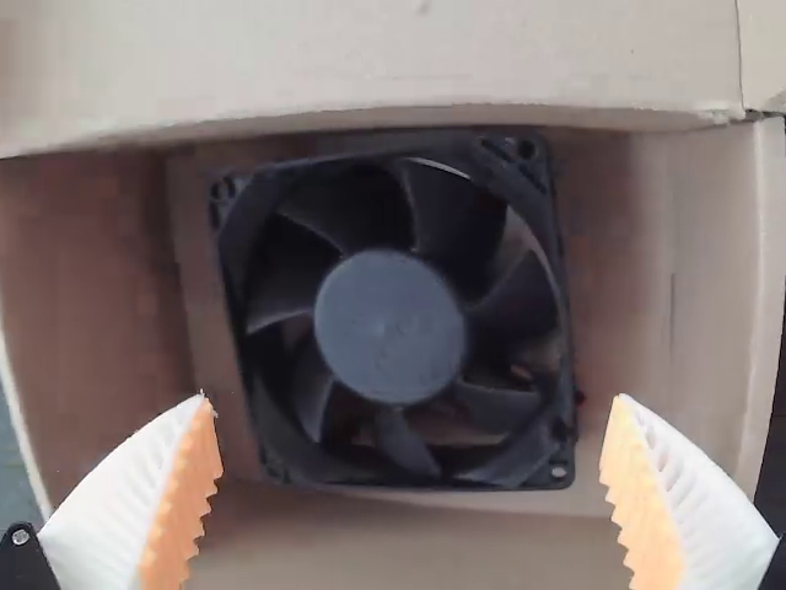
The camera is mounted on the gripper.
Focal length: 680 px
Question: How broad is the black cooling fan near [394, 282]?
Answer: around 3.7 inches

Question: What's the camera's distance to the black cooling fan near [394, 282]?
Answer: around 7.1 inches

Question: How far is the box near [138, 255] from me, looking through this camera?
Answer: around 8.0 inches

